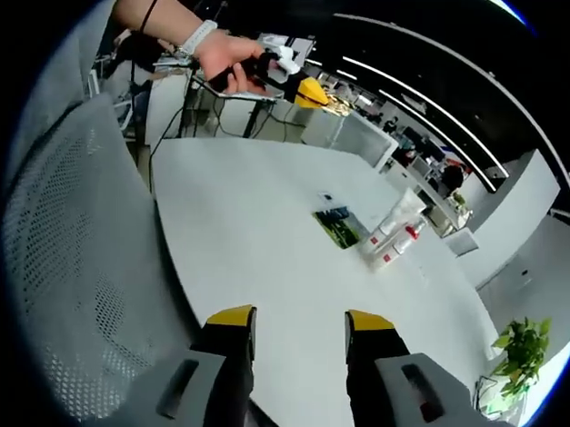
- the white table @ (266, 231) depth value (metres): 0.359
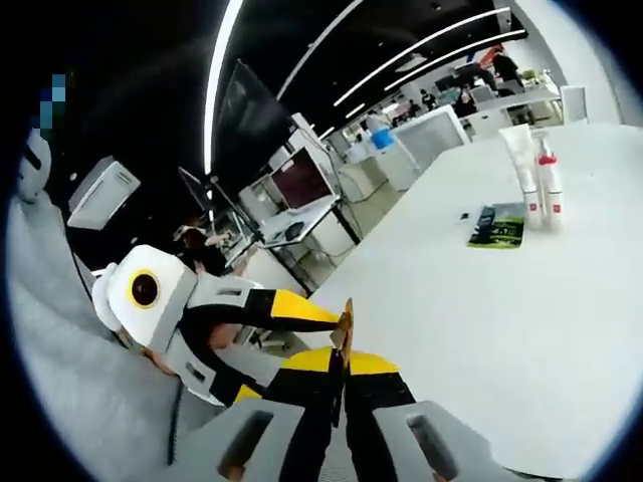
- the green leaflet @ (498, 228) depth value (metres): 0.329
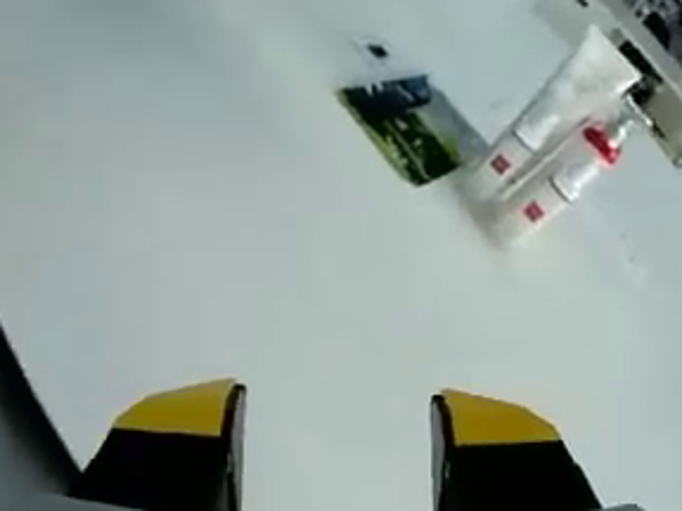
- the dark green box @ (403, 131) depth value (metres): 0.444
